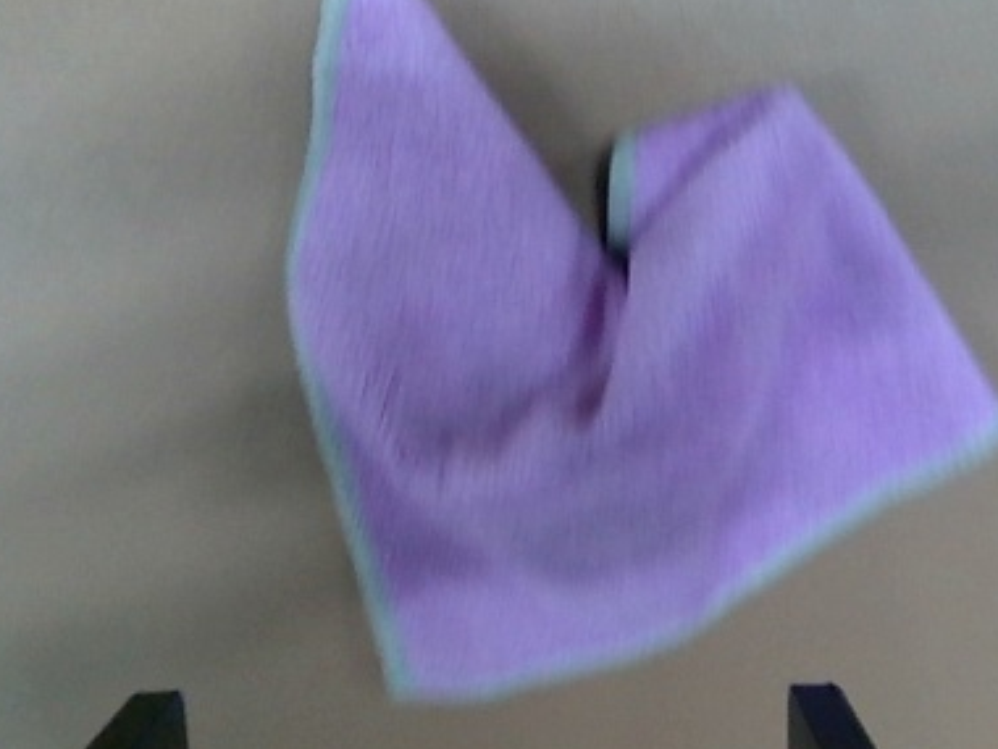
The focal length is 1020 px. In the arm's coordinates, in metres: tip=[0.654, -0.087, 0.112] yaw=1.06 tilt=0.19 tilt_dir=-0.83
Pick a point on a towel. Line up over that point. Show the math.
Towel: pixel (589, 434)
Spot straight below the gripper: (539, 422)
Gap right in the image ≈ 0.014 m
Gap up in the image ≈ -0.004 m
Image right, in the arm's axes = (cos(yaw), sin(yaw)) = (cos(1.06), sin(1.06)) = (0.489, 0.872)
Image up, in the arm's axes = (-sin(yaw), cos(yaw)) = (-0.872, 0.489)
Move = gap right × image right + gap up × image up = 0.014 × (0.489, 0.872) + (-0.004) × (-0.872, 0.489) = (0.010, 0.010) m
Goal = tip + move = (0.654, -0.087) + (0.010, 0.010) = (0.664, -0.077) m
Distance to move = √(0.010² + 0.010²) = 0.014 m
Lined up to begin with (within 0.02 m)? 0.014 < 0.02, so yes
